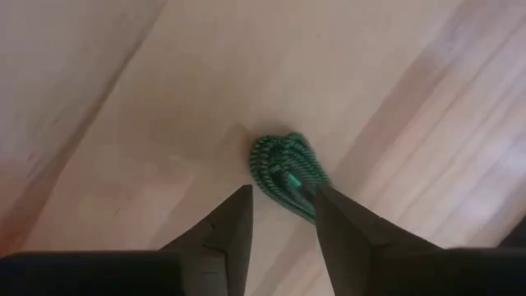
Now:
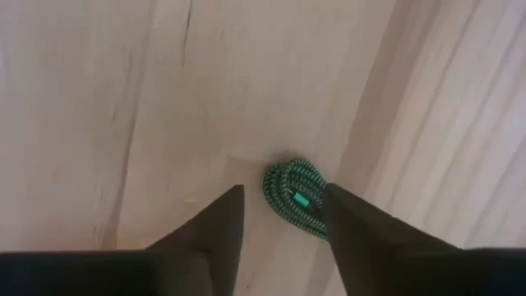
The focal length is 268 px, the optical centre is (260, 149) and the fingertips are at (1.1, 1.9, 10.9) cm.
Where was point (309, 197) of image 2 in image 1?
[301, 177]
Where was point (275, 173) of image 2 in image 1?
[266, 146]
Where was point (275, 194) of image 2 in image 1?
[265, 172]
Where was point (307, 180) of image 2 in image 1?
[300, 156]
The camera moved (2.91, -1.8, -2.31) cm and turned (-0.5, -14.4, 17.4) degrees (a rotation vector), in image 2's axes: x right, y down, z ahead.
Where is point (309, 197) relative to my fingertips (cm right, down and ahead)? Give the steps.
Match in image 1: (301, 177)
Lens distortion: small
Corrected for the turn = (301, 177) rotated by (0.5, 14.4, -17.4) degrees = (380, 151)
Shift in x = 380 - 309 = 71 px
Pixels from centre = 380 - 260 = 120 px
Depth = (focal length * move right - pixels from centre * move ahead) / shift = (268 * 2.91 - 120 * (-2.31)) / 71 = (779.88 - (-277.2)) / 71 = 1057.08 / 71 = 14.9 cm
Right of the camera = (x - centre x) * depth / focal length = (309 - 260) * 14.9 / 268 = 2.7 cm
Down from the camera = (y - centre y) * depth / focal length = (197 - 149) * 14.9 / 268 = 2.7 cm
Offset = (right, down, depth) - fingertips = (2.7, 2.7, 14.9) - (1.1, 1.9, 10.9) = (1.6, 0.8, 4.0) cm
Would closing now pinch that exact spot? no
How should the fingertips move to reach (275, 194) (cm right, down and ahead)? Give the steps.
Match in image 1: (265, 172)
Lens distortion: small
Corrected for the turn = (265, 172) rotated by (0.5, 14.4, -17.4) degrees = (340, 157)
Shift in x = 340 - 275 = 65 px
Pixels from centre = 340 - 260 = 80 px
Depth = (focal length * move right - pixels from centre * move ahead) / shift = (268 * 2.91 - 80 * (-2.31)) / 65 = (779.88 - (-184.8)) / 65 = 964.68 / 65 = 14.8 cm
Right of the camera = (x - centre x) * depth / focal length = (275 - 260) * 14.8 / 268 = 0.8 cm
Down from the camera = (y - centre y) * depth / focal length = (194 - 149) * 14.8 / 268 = 2.5 cm
Offset = (right, down, depth) - fingertips = (0.8, 2.5, 14.8) - (1.1, 1.9, 10.9) = (-0.3, 0.6, 3.9) cm
Would closing now pinch that exact spot? no
